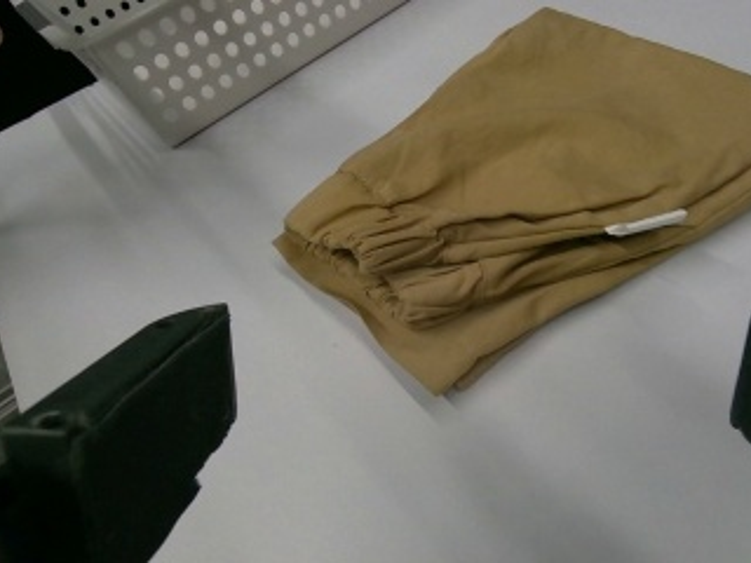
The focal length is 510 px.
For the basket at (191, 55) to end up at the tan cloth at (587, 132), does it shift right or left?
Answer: right
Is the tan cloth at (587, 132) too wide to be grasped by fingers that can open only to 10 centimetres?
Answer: yep
